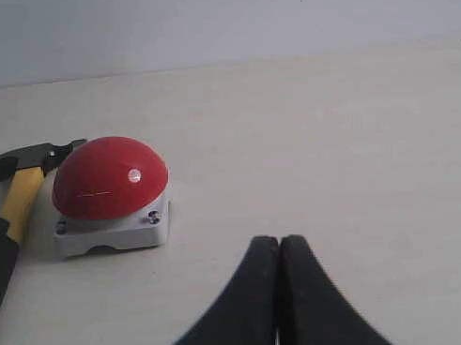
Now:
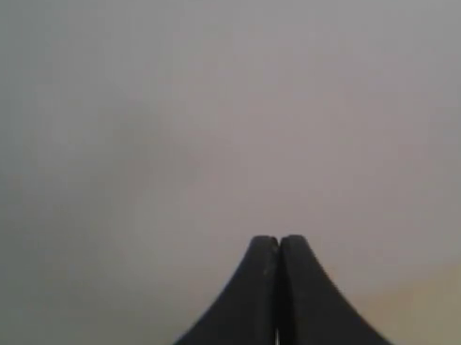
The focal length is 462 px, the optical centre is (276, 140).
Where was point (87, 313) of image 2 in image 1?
out of view
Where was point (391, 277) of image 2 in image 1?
[290, 34]
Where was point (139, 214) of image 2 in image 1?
out of view
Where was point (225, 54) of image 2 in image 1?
out of view
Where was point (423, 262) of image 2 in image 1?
[325, 27]
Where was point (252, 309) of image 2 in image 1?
on the gripper
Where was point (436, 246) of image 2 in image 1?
[341, 13]
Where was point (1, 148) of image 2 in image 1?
out of view
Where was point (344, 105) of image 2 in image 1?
out of view
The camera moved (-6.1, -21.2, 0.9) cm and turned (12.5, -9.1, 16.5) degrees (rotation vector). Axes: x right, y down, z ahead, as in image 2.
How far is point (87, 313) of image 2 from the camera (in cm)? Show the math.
In image 1: out of view, so can't triangulate
Estimated depth ≈ 64.2 cm
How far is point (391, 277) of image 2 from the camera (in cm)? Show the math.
In image 1: (290, 34)
Lens distortion: small
With the camera's turn undone = (290, 34) rotated by (-12.5, 9.1, -16.5) degrees = (346, 125)
Shift in y = 125 - 277 = -152 px
Pixels from centre = 125 - 140 = -15 px
Depth = (focal length * move down - pixels from centre * move ahead) / shift = (462 * (-21.2) - (-15) * 0.9) / (-152) = (-9794.4 - (-13.5)) / (-152) = -9780.9 / (-152) = 64.3 cm
